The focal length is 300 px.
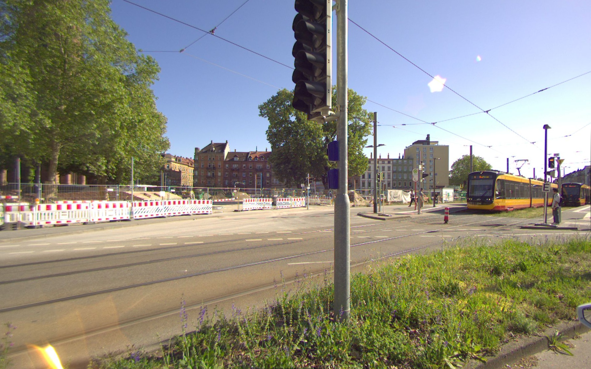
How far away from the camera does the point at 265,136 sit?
56673 mm

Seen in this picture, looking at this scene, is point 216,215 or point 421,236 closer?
point 421,236

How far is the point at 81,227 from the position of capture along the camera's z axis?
12129mm

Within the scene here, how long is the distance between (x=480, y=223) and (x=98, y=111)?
27064mm

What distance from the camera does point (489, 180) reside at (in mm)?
24721

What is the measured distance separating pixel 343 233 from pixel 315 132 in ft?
134

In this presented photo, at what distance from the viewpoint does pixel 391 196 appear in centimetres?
4176

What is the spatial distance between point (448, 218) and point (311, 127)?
34.3 meters

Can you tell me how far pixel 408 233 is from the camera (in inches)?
436

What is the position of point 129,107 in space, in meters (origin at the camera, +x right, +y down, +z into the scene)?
(-15.34, -6.96, 27.61)

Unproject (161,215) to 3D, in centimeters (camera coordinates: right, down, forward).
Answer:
(-878, 176, 1955)

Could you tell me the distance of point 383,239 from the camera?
938 centimetres

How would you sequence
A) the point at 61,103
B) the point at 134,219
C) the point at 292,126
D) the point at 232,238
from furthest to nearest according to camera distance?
the point at 292,126
the point at 61,103
the point at 134,219
the point at 232,238

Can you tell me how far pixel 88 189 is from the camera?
54.8 m

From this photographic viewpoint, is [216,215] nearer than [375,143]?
Yes

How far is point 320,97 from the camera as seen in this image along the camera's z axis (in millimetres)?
2745

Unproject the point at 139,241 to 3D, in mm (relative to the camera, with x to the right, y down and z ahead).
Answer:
(-4684, 1556, 8976)

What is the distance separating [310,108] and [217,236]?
25.9 feet

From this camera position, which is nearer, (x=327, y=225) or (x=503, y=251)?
(x=503, y=251)

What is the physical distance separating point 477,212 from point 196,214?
20.6m

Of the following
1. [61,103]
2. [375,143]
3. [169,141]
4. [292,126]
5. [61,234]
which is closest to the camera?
[61,234]

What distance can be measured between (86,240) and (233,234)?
4.36 m

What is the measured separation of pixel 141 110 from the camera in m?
27.7
